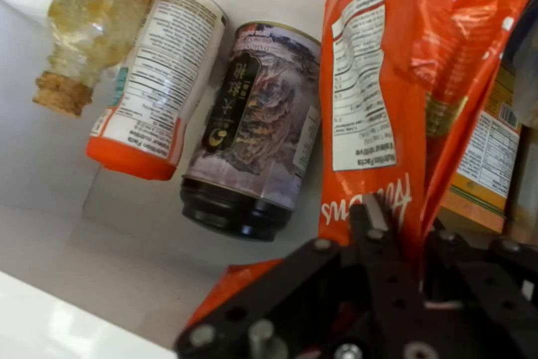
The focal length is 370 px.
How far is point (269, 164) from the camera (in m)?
0.272
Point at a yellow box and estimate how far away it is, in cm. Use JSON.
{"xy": [480, 165], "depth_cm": 22.9}
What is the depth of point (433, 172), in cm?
13.7
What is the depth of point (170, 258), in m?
0.315
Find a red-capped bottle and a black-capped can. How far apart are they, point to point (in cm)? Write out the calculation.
Red-capped bottle: at (149, 85), depth ~ 24.4 cm
Black-capped can: at (251, 135), depth ~ 26.4 cm
Offset across the image ~ 7.1 cm
Depth offset = 26.4 - 24.4 = 2.0 cm
Total distance = sqrt(offset across the image**2 + depth offset**2) = sqrt(7.1**2 + 2.0**2) = 7.4 cm
